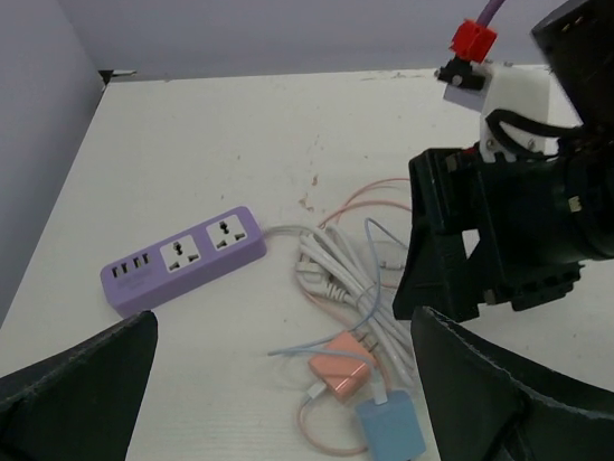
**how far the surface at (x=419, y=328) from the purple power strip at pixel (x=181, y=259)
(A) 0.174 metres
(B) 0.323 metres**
(B) 0.323 metres

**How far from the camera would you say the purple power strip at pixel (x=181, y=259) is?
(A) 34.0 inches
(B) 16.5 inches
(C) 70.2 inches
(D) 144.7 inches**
(B) 16.5 inches

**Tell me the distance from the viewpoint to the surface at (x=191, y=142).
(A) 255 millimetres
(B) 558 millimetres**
(B) 558 millimetres

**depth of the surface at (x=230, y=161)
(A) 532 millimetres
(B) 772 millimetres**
(A) 532 millimetres

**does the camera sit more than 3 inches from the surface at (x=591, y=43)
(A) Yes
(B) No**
(A) Yes

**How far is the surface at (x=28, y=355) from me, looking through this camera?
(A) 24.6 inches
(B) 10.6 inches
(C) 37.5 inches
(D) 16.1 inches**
(D) 16.1 inches

